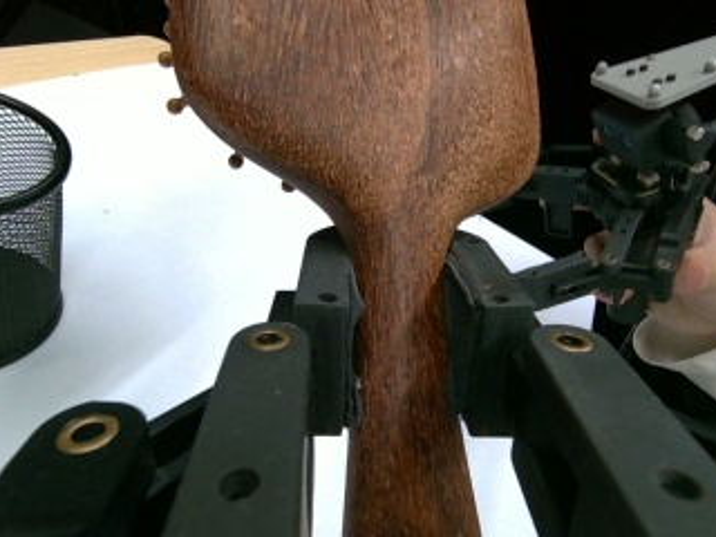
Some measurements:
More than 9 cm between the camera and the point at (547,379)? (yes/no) No.
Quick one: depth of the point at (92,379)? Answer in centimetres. 23.9
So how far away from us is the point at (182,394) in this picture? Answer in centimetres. 25.1
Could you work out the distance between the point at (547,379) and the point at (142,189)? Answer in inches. 13.8
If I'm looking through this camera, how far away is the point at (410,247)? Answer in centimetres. 8.9
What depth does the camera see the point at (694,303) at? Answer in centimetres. 28.6
